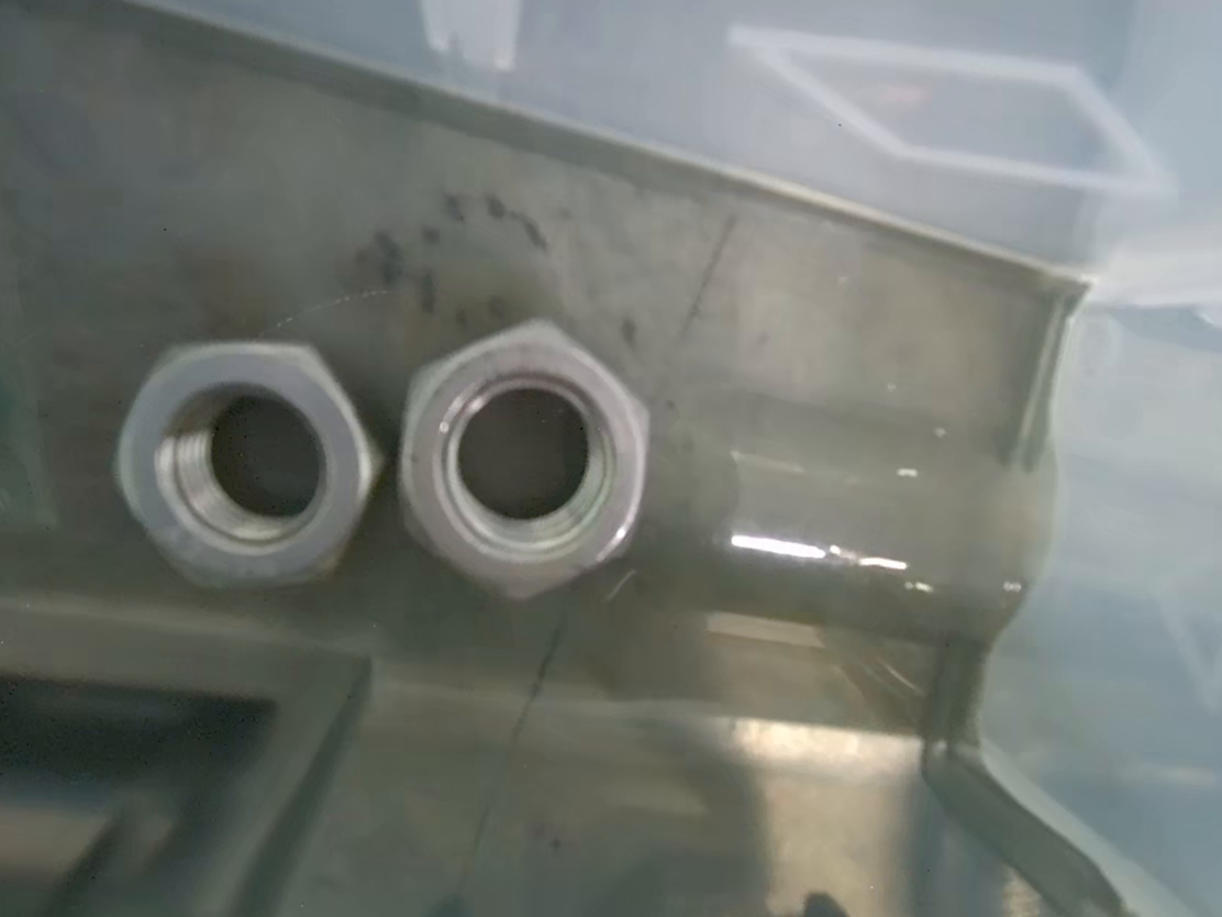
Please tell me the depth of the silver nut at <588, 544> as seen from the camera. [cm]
7.4 cm

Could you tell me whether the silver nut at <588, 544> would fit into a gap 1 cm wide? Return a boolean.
False

